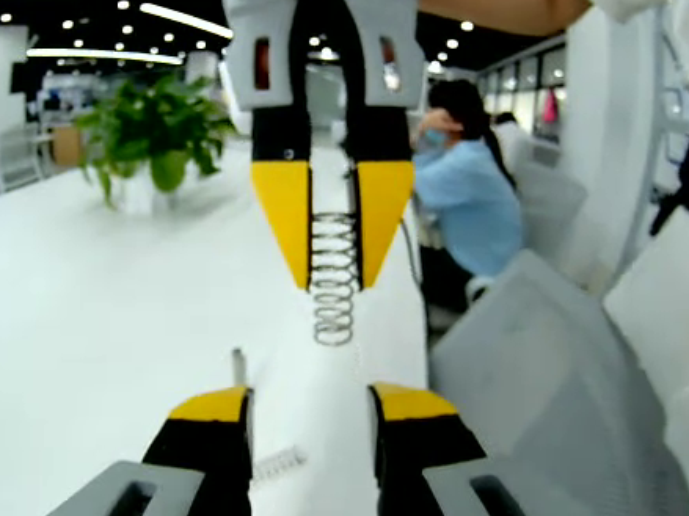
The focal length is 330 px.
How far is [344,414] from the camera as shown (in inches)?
10.88

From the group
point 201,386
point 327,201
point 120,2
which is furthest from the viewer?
point 120,2

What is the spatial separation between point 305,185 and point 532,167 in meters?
1.371

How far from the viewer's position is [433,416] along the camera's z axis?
0.085 metres

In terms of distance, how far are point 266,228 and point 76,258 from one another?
36.5 cm

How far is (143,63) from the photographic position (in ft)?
14.849

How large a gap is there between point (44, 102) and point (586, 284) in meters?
6.987

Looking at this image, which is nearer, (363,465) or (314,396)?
(363,465)

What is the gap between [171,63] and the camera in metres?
4.778

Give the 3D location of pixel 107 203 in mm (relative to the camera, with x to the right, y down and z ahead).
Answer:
(-510, -112, 582)

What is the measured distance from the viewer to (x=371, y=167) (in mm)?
117

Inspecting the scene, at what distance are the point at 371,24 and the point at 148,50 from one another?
677.9cm

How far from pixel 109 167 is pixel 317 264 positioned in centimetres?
66.1

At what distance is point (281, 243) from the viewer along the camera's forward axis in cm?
11.9

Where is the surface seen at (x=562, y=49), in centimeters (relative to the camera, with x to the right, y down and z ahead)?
(305.3, -265.0, 309.3)

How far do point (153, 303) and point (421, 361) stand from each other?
33.0 cm

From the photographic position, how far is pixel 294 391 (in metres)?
0.293

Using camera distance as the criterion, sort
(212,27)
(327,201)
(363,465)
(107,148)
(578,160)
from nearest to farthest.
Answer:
1. (363,465)
2. (107,148)
3. (327,201)
4. (578,160)
5. (212,27)

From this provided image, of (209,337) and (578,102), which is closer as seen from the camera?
(209,337)

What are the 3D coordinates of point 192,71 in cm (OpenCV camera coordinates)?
(-268.2, -336.2, 486.0)

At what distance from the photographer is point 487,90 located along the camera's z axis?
5.443 m

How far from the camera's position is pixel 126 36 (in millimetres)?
4010

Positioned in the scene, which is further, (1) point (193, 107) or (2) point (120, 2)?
(2) point (120, 2)
